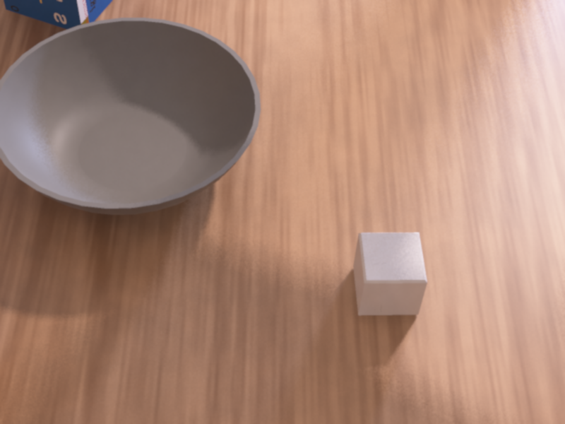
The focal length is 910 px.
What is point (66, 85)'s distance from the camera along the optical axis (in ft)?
1.777

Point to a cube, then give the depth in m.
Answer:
(389,273), 0.448 m

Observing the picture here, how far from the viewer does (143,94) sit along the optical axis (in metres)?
0.555

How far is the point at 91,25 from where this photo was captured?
1.777 ft

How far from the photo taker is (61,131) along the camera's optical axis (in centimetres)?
53.3

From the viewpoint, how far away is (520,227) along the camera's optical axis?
509 millimetres

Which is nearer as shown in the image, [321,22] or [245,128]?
[245,128]

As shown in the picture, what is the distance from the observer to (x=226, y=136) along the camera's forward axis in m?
0.523

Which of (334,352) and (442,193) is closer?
(334,352)

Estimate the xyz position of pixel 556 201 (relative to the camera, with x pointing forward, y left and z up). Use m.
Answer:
(0.522, -0.157, 0.006)

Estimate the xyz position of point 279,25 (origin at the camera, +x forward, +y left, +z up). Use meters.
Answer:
(0.611, 0.002, 0.125)

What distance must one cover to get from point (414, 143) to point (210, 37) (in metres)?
0.137

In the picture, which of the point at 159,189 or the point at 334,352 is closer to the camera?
the point at 334,352

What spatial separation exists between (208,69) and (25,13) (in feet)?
0.485

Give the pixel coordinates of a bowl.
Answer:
[126,114]

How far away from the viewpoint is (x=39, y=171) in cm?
50.0

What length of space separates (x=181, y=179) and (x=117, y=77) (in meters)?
0.085

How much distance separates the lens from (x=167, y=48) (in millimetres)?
550

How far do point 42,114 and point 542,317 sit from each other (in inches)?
11.84
